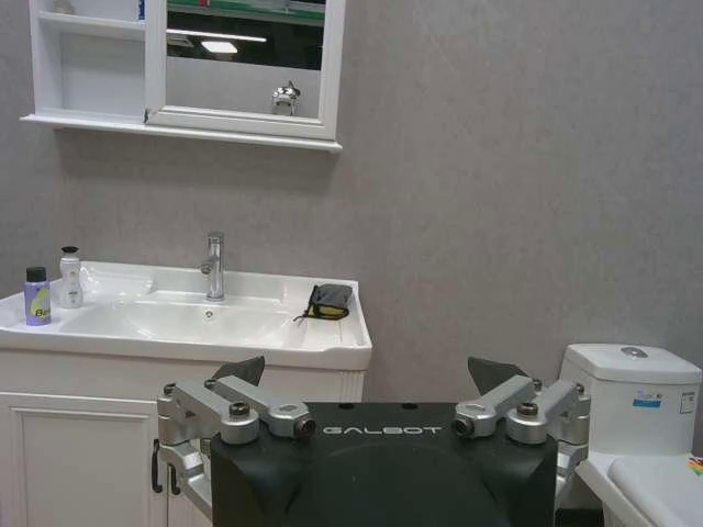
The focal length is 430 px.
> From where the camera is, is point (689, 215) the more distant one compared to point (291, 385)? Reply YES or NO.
YES
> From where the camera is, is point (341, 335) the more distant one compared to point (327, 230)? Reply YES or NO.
NO
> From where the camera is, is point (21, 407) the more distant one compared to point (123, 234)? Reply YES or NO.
NO
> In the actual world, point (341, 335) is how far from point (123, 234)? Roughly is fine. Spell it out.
Seventy-two centimetres
